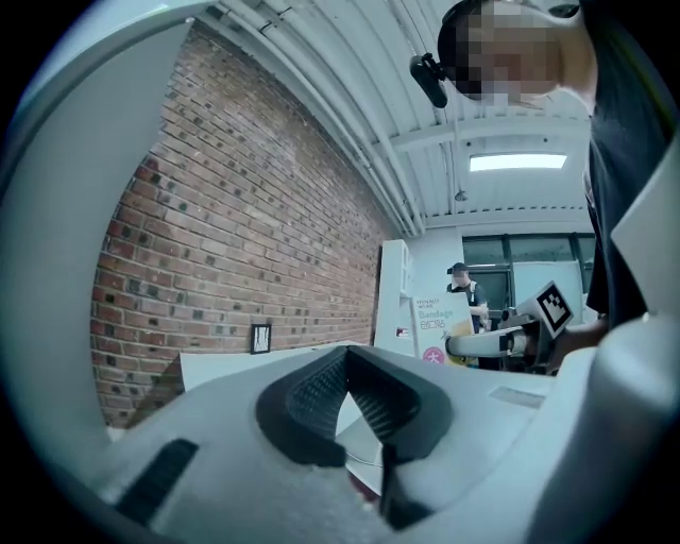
So how far away from us is point (354,360) in this picture? (in millimeters) Reply in plain English. Maybe 101 millimeters.
Does point (266,129) fall at a range of less than 1700 millimeters from the camera? (yes/no) Yes.
I'd like the distance from the camera to point (317,322). (in millimeters) Reply in plain English. Looks like 1104 millimeters.
Next, the distance between point (317,322) and point (284,308). (in millimeters) Reply in plain English. approx 306 millimeters
Looking at this photo, what's the depth of point (429,252)? (in millimeters) Reply in plain English. 2816 millimeters.
Estimate the camera's range to point (369,286). (in millimeters) Reply in plain English. 1810 millimeters or so.
